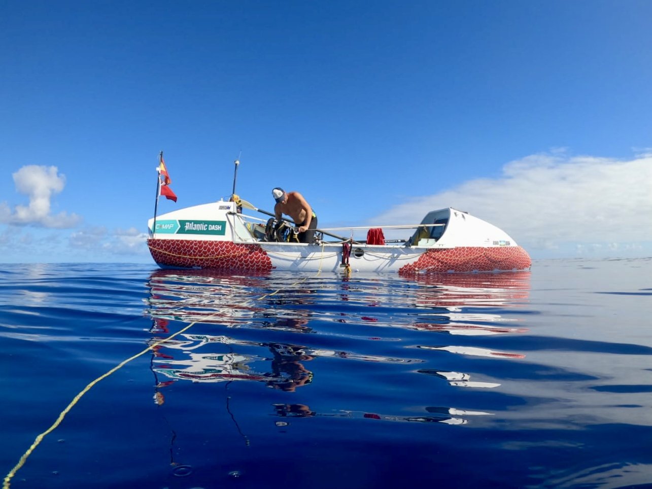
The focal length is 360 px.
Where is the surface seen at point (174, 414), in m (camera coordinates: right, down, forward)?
(-0.73, 0.82, 1.76)

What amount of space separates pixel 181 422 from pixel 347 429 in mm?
761

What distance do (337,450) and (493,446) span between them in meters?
0.65

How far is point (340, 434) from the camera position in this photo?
5.23 ft

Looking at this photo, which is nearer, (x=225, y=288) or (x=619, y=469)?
(x=619, y=469)

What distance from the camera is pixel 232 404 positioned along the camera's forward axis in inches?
73.9

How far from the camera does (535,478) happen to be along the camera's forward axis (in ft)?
4.29

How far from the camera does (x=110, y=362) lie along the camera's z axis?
8.41 ft

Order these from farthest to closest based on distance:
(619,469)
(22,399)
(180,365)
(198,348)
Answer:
(198,348) → (180,365) → (22,399) → (619,469)

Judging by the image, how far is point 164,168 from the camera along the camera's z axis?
46.5ft

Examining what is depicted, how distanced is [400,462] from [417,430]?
270 millimetres

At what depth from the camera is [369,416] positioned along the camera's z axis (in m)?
1.79

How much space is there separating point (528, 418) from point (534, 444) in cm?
26

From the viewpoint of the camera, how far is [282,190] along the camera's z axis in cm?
1269

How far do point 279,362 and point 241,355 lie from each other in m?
0.33

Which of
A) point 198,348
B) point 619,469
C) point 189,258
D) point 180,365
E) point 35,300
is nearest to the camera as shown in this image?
point 619,469

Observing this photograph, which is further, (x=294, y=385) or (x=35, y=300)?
(x=35, y=300)

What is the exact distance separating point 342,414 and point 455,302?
4.62 metres

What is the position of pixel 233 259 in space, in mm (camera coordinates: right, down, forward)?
(-3287, 544, 12987)

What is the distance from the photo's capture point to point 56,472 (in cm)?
133

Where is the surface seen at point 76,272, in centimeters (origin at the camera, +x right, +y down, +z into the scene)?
(-886, 99, 1295)

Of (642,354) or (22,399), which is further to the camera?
(642,354)

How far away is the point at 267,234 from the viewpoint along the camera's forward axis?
537 inches
